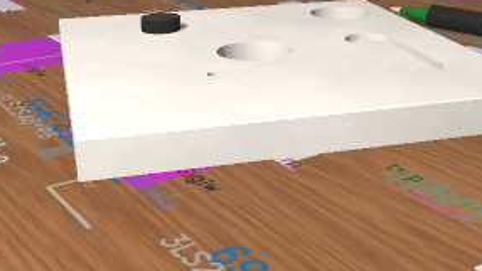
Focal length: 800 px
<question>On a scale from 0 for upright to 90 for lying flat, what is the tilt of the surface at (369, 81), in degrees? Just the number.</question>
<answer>90</answer>
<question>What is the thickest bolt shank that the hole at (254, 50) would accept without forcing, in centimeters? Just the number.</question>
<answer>3</answer>
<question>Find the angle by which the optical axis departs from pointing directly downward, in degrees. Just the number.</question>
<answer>69</answer>
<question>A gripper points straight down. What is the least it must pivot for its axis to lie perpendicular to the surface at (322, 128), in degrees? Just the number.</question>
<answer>90</answer>
